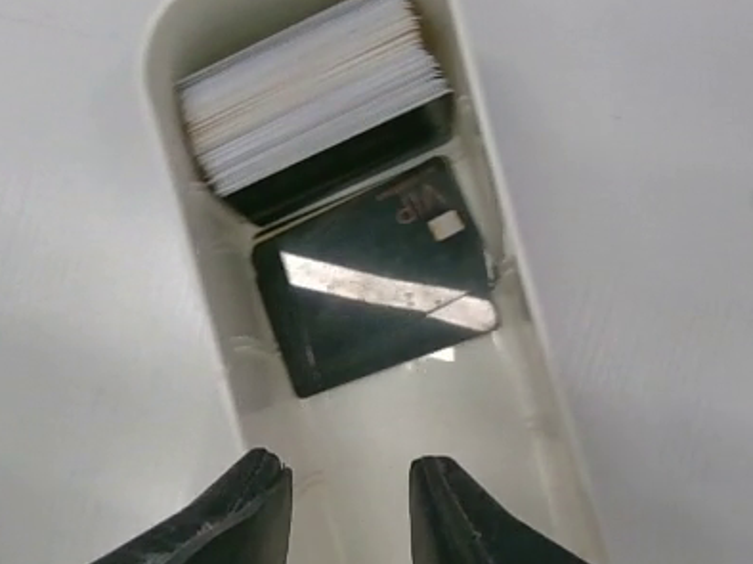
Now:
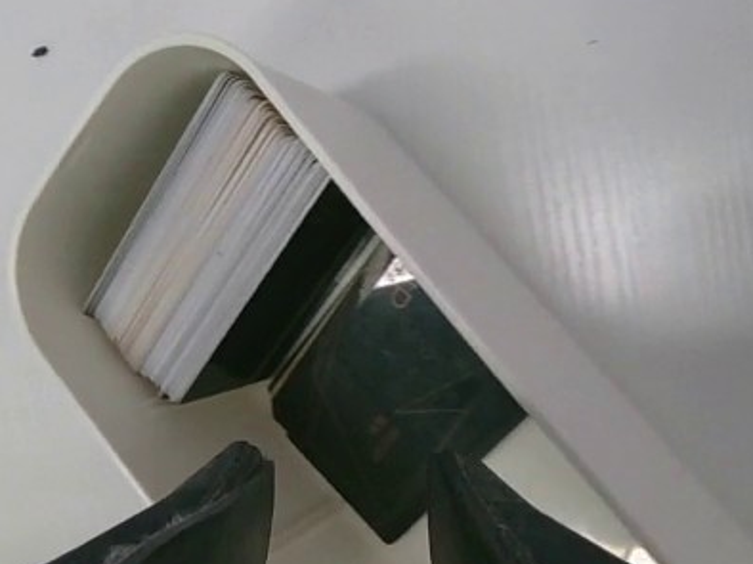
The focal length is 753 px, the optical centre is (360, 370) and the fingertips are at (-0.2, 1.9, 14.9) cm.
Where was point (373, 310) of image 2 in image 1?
[378, 214]
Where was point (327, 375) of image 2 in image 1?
[315, 247]
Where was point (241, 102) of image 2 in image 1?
[399, 7]
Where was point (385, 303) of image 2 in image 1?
[390, 213]
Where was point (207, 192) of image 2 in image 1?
[336, 53]
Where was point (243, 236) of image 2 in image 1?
[347, 99]
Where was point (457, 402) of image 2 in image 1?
[408, 311]
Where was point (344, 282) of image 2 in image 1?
[372, 180]
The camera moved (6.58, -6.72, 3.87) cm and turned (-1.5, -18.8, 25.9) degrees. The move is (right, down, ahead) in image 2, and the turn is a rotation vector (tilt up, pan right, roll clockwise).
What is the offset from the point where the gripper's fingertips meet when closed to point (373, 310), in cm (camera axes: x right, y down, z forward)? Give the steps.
Match in image 1: (378, 214)
Lens distortion: small
Without the rotation = (378, 214) rotated by (1.5, 18.8, -25.9) degrees = (547, 137)
Parallax in x = 547 - 373 = 174 px
Pixels from centre = 547 - 360 = 187 px
Depth = (focal length × move right - pixels from centre × move ahead) / parallax = (753 × 6.58 - 187 × 3.87) / 174 = (4954.74 - 723.69) / 174 = 4231.05 / 174 = 24.3 cm
Right of the camera = (x - centre x) × depth / focal length = (373 - 360) × 24.3 / 753 = 0.4 cm
Down from the camera = (y - centre y) × depth / focal length = (310 - 370) × 24.3 / 753 = -1.9 cm
Offset = (right, down, depth) - fingertips = (0.4, -1.9, 24.3) - (-0.2, 1.9, 14.9) = (0.6, -3.8, 9.4) cm
Would closing now pinch that exact spot? no
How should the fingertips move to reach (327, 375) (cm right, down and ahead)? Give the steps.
Match in image 1: (315, 247)
Lens distortion: small
Without the rotation = (315, 247) rotated by (1.5, 18.8, -25.9) degrees = (502, 201)
Parallax in x = 502 - 327 = 175 px
Pixels from centre = 502 - 360 = 142 px
Depth = (focal length × move right - pixels from centre × move ahead) / parallax = (753 × 6.58 - 142 × 3.87) / 175 = (4954.74 - 549.54) / 175 = 4405.2 / 175 = 25.2 cm
Right of the camera = (x - centre x) × depth / focal length = (327 - 360) × 25.2 / 753 = -1.1 cm
Down from the camera = (y - centre y) × depth / focal length = (375 - 370) × 25.2 / 753 = 0.2 cm
Offset = (right, down, depth) - fingertips = (-1.1, 0.2, 25.2) - (-0.2, 1.9, 14.9) = (-0.9, -1.7, 10.3) cm
Would closing now pinch that exact spot? no
